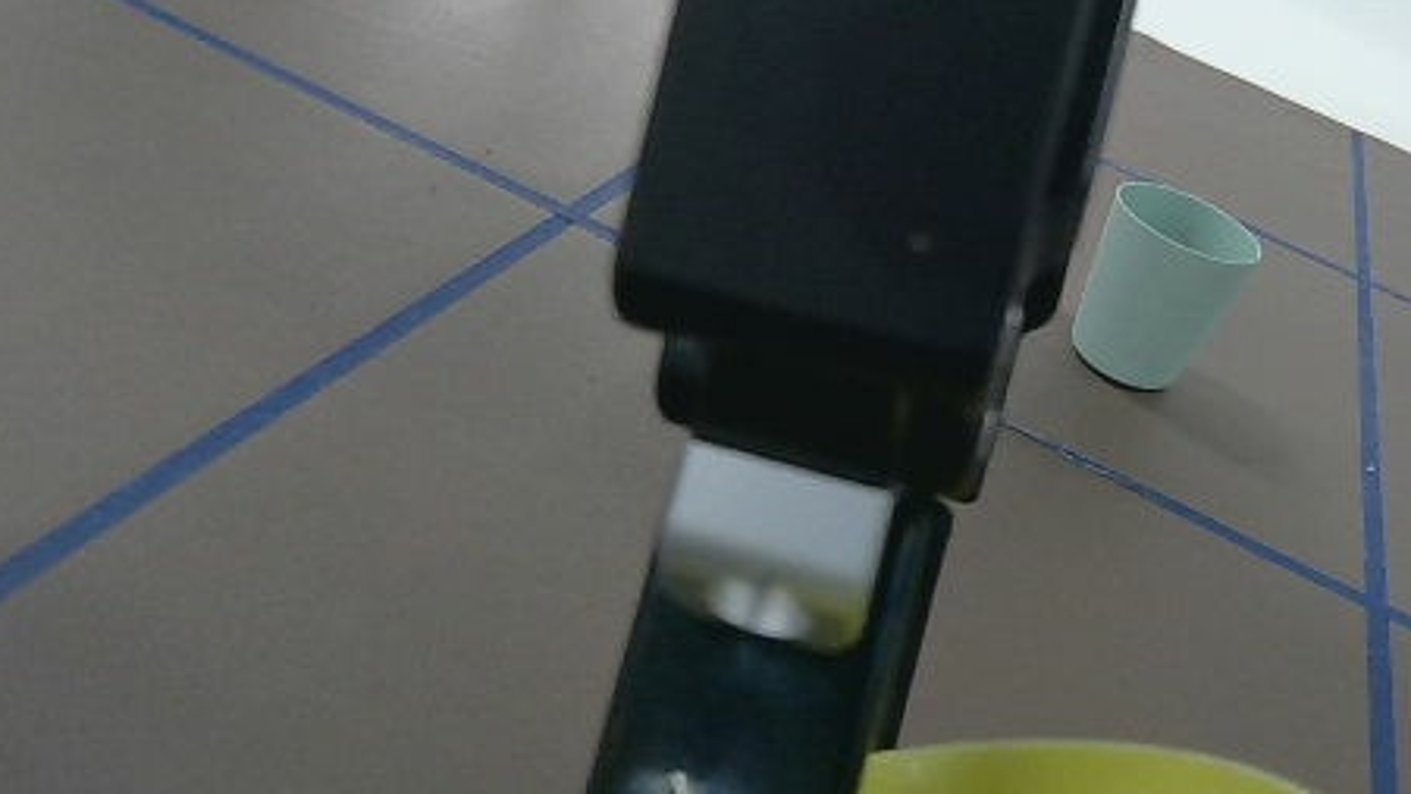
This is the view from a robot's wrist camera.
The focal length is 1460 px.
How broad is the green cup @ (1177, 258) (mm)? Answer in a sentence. From the image, the width of the green cup @ (1177, 258) is estimated at 69 millimetres.
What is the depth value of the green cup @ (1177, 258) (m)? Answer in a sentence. The green cup @ (1177, 258) has a depth from the camera of 0.698 metres.
